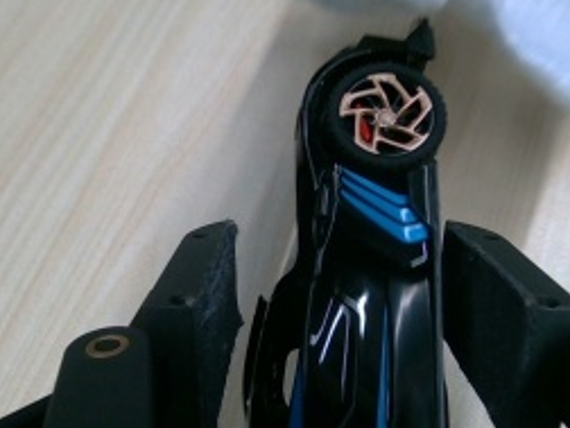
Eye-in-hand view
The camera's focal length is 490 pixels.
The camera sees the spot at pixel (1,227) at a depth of 6.5 in.
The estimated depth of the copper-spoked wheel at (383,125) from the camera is 3.5 in.
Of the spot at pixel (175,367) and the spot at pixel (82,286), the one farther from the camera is the spot at pixel (82,286).
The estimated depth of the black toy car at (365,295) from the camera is 3.0 in.
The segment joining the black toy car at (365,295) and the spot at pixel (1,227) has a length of 5.5 in.
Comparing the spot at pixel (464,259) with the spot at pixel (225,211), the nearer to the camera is the spot at pixel (464,259).
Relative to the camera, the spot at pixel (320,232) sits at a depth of 3.3 in.
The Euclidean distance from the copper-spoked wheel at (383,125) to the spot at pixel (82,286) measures 4.4 in.
